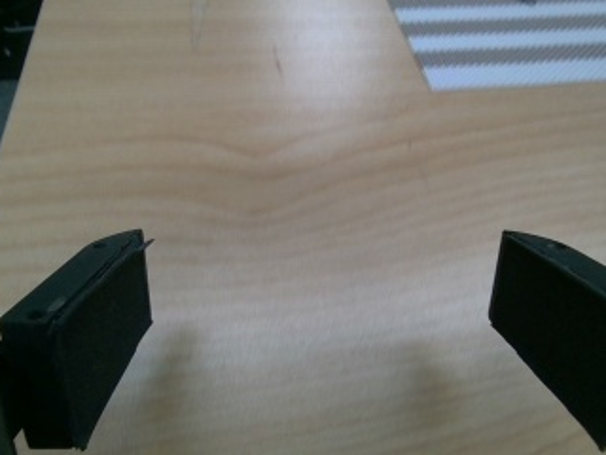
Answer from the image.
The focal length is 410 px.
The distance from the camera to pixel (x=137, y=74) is 17.9cm.
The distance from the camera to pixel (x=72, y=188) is 14.5cm.
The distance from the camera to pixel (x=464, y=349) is 12.5cm.
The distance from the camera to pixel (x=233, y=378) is 11.5cm.
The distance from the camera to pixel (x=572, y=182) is 16.3cm.
